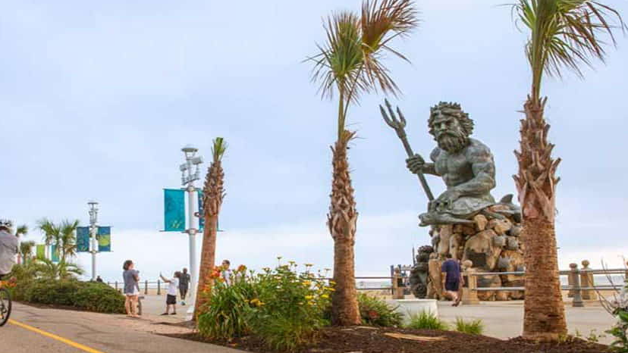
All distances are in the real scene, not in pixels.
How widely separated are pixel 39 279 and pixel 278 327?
77.3 feet

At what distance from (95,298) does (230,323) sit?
1383cm

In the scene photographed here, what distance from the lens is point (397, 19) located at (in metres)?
12.6

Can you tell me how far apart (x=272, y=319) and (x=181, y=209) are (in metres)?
14.2

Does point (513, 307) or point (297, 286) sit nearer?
point (297, 286)

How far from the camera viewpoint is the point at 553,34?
9171mm

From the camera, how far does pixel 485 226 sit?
2485 centimetres

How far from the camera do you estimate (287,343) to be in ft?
31.1

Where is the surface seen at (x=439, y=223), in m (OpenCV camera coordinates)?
(4.68, 1.80, 25.45)

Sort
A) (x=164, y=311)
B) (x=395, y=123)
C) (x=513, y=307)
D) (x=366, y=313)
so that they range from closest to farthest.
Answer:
1. (x=366, y=313)
2. (x=513, y=307)
3. (x=164, y=311)
4. (x=395, y=123)

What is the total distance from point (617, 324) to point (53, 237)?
43.3 metres

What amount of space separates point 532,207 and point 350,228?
405cm

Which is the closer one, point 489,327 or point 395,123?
point 489,327

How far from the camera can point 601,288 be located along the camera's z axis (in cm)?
2019

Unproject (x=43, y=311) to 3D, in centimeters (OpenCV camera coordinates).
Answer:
(-779, 390, 1851)

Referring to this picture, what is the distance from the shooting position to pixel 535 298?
8281 millimetres

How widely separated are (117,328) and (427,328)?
6.12 m

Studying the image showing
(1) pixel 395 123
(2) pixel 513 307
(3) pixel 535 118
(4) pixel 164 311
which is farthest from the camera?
(1) pixel 395 123

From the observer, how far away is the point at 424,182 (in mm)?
27662

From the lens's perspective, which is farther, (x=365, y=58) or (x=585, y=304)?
(x=585, y=304)

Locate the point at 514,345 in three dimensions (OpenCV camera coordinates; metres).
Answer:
(2.39, 2.03, 8.13)

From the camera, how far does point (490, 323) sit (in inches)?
533

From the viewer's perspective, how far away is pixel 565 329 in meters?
8.23
